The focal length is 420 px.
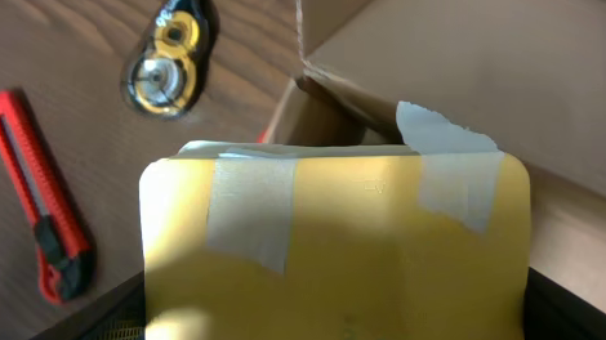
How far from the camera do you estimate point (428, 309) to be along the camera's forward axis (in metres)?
0.077

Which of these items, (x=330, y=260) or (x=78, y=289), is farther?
(x=78, y=289)

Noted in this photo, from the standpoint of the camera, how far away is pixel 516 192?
0.238ft

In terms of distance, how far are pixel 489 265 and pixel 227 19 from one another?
219 mm

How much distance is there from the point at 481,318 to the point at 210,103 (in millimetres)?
205

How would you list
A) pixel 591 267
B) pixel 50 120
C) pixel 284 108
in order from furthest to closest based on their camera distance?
pixel 50 120 → pixel 591 267 → pixel 284 108

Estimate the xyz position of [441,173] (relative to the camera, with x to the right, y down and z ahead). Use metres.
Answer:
(0.025, 0.001, 0.074)

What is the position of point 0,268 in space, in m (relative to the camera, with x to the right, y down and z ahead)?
(-0.198, 0.064, 0.297)

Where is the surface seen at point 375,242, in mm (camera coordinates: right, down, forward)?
(14, 13, 77)

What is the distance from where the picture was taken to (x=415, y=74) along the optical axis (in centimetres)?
12.2

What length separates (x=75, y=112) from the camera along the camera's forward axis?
11.12 inches

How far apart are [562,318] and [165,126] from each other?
0.234 m

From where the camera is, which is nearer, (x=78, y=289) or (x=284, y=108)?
(x=284, y=108)

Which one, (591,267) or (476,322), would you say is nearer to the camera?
(476,322)

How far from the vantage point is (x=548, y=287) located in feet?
0.255

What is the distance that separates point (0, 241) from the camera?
29.8 cm

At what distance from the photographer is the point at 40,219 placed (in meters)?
0.271

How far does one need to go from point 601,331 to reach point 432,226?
1.24 inches

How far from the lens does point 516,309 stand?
0.251ft

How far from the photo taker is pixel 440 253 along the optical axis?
0.248 ft

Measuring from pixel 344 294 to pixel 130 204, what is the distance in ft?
0.713

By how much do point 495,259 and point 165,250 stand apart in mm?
62

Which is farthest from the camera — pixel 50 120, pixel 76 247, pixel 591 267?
pixel 50 120
